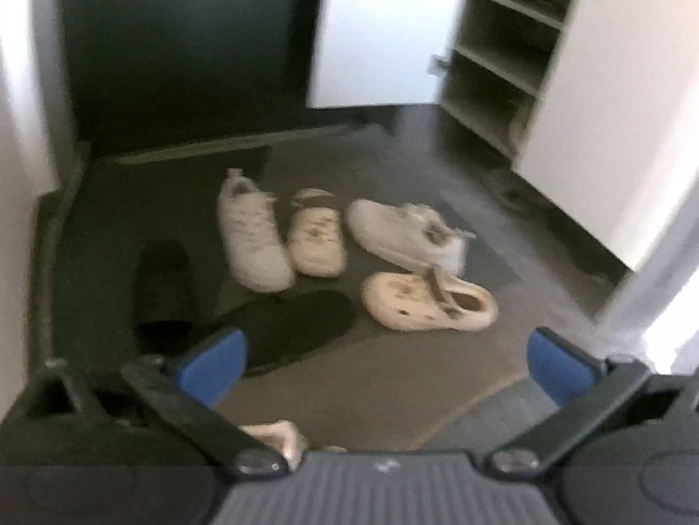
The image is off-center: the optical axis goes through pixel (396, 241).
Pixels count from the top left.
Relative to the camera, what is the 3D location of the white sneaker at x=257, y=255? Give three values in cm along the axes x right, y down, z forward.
(-24.9, 5.1, 78.8)

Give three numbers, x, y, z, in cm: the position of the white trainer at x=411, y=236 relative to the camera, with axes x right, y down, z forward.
(3.9, 1.8, 88.6)

